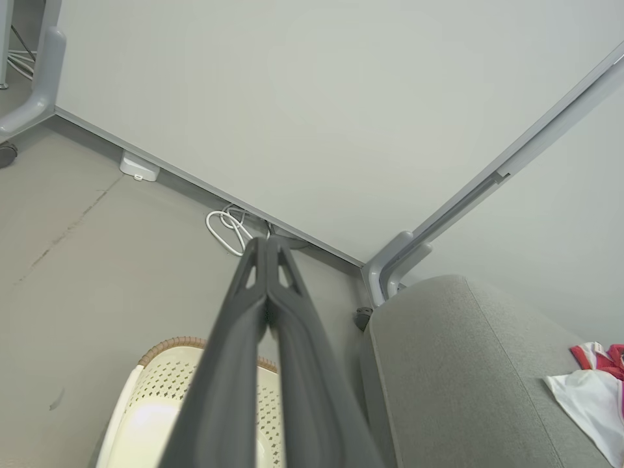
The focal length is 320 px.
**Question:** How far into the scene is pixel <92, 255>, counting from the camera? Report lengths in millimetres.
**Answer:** 552

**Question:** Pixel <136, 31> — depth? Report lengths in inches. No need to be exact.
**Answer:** 22

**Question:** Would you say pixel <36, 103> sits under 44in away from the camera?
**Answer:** Yes

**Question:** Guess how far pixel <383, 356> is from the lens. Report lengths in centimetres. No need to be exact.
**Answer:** 65

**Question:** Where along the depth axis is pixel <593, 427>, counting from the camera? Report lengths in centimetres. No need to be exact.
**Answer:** 44

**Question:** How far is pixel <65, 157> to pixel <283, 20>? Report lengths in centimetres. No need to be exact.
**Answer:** 57

